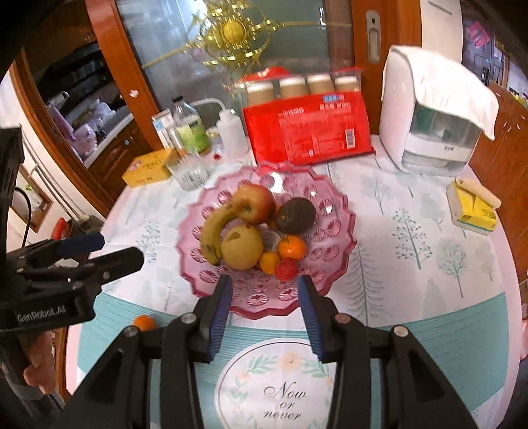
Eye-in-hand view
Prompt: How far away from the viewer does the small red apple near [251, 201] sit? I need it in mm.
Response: Around 293mm.

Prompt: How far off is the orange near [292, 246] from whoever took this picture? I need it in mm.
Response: 297mm from the camera.

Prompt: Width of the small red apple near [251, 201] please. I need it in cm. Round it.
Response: 6cm wide.

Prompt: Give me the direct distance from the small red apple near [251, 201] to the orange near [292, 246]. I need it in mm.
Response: Roughly 89mm in a straight line.

